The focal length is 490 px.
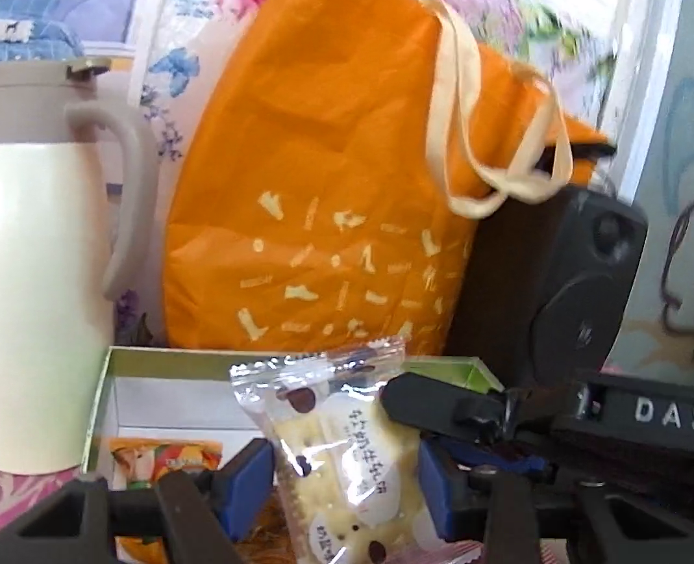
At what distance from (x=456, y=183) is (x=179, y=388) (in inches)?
9.43

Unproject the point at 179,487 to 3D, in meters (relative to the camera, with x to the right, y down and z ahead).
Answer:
(-0.035, 0.041, 0.089)

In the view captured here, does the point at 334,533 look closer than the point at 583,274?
Yes

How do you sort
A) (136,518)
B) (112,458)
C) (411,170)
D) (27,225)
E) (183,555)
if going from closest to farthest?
1. (183,555)
2. (136,518)
3. (27,225)
4. (112,458)
5. (411,170)

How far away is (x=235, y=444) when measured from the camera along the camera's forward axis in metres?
0.31

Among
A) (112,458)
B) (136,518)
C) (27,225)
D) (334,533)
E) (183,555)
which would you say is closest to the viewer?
(183,555)

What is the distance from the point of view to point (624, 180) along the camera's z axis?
49.8 centimetres

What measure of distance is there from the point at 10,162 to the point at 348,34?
0.20 m

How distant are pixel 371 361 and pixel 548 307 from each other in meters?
0.23

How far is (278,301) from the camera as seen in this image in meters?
0.33

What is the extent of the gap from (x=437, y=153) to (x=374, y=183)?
53 mm

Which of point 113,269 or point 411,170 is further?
point 411,170

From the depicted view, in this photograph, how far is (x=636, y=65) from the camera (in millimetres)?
465

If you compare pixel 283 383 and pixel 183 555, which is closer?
pixel 183 555

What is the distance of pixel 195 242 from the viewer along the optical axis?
0.29 meters

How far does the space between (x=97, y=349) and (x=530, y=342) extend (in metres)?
0.31

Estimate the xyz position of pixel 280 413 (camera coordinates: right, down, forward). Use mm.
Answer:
(-22, 42, 153)

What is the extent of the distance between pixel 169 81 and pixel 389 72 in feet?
0.51

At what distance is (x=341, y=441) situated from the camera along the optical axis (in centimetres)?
15.0

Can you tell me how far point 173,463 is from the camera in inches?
9.95

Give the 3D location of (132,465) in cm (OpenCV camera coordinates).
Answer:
(-12.4, 10.1, 24.2)

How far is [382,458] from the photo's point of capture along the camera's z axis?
14.9cm

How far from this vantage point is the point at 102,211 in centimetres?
26.3
